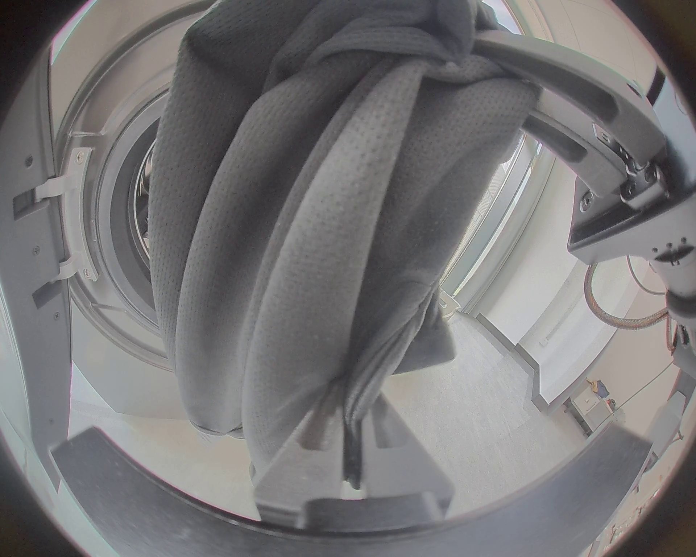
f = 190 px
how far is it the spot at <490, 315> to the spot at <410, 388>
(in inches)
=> 72.2 inches.
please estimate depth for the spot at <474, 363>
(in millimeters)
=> 1130 millimeters.
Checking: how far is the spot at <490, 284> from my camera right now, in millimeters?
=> 1852 millimeters.
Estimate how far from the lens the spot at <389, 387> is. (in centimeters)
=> 68.9 centimeters.
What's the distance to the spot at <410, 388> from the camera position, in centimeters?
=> 72.6 centimeters.
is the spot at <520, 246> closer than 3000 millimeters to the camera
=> Yes.
